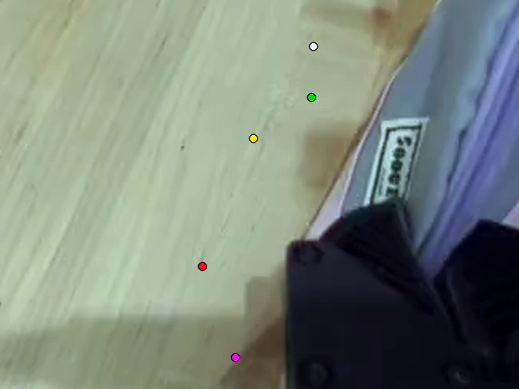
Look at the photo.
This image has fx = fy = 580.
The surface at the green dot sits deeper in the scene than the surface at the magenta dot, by 3.9 cm.
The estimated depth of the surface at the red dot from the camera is 24.9 cm.
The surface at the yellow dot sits 26.9 cm from the camera.
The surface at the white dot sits 28.7 cm from the camera.
